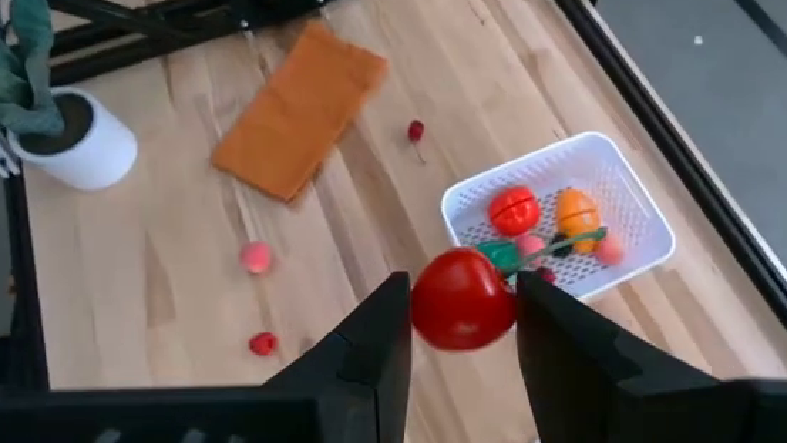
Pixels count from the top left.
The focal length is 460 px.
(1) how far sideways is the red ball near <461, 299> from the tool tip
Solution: Left: 3 millimetres
